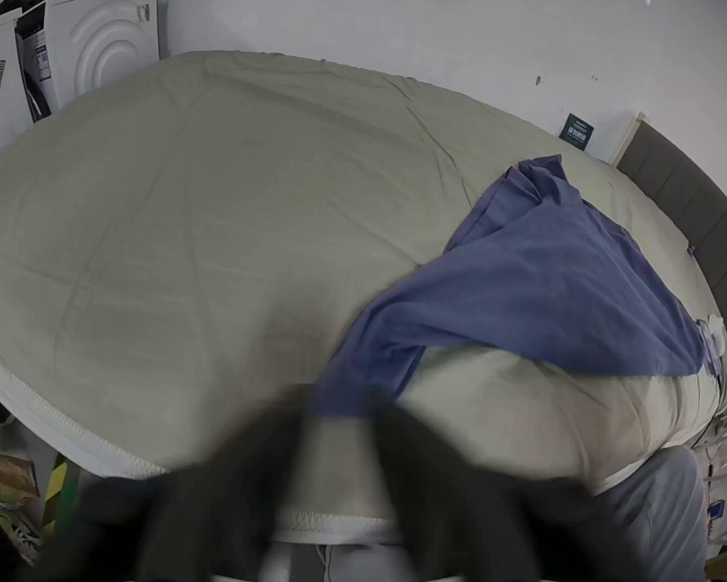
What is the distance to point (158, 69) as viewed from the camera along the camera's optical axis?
1.630 ft

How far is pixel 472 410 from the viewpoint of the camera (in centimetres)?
18.4

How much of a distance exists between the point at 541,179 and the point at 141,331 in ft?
1.826

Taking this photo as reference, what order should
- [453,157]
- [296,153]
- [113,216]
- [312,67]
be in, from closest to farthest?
[113,216], [296,153], [453,157], [312,67]

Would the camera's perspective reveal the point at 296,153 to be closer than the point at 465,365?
No

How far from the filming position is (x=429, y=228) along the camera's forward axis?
11.31 inches

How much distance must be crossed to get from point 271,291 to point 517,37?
1278 mm

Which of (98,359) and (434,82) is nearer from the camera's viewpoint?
(98,359)

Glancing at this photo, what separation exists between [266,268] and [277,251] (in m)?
0.019

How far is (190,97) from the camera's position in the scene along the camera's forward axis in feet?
1.253

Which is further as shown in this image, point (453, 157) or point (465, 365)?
point (453, 157)

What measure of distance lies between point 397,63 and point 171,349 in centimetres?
116.3

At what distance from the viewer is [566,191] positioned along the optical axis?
38.4 cm

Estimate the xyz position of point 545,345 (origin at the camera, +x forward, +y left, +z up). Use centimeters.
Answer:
(21.7, -15.8, -5.0)

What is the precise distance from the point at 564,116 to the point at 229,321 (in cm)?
147.6

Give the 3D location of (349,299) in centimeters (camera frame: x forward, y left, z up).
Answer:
(21.5, 1.0, -0.7)

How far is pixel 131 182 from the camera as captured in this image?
232mm

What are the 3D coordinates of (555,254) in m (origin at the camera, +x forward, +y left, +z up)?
(0.285, -0.223, 0.037)

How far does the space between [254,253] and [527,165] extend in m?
0.499

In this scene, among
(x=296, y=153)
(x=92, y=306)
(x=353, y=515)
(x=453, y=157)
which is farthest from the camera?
(x=453, y=157)

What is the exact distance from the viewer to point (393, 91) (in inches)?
24.27

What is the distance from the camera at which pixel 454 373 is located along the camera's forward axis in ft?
0.648

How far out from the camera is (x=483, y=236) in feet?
0.951
